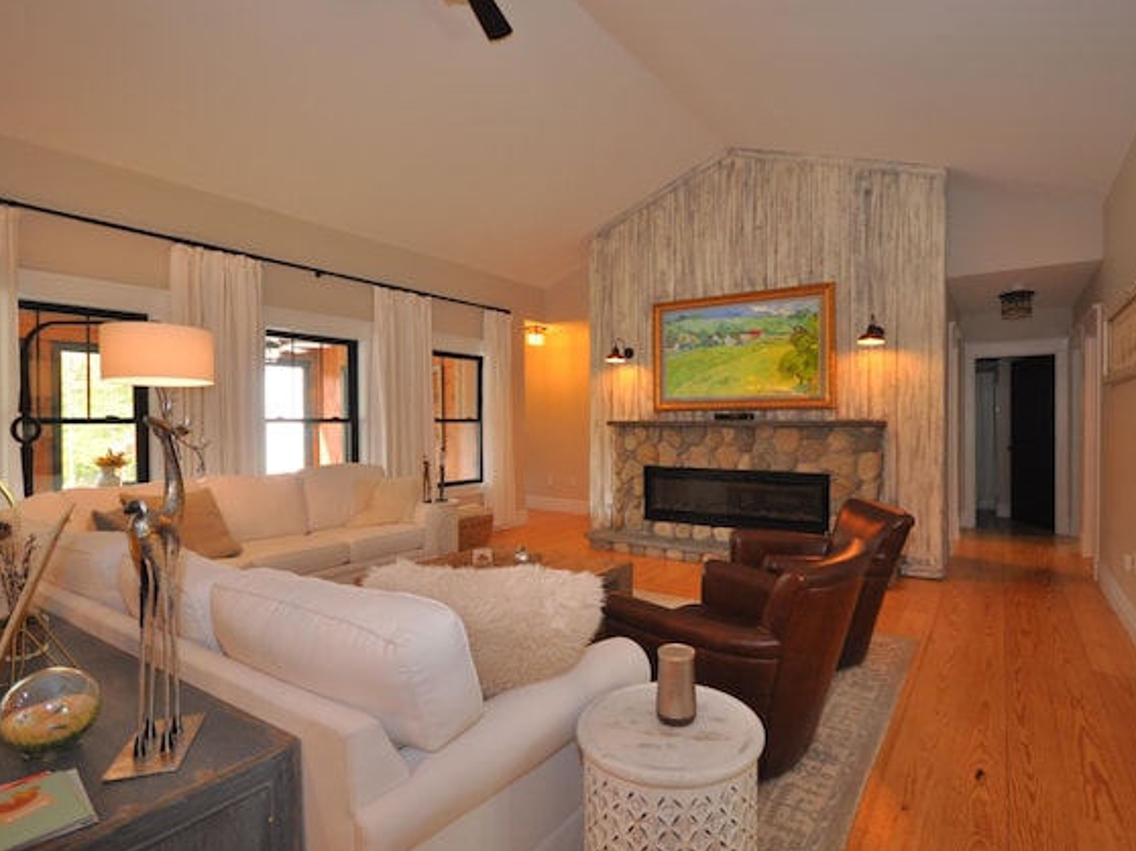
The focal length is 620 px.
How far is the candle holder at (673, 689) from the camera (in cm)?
137.2
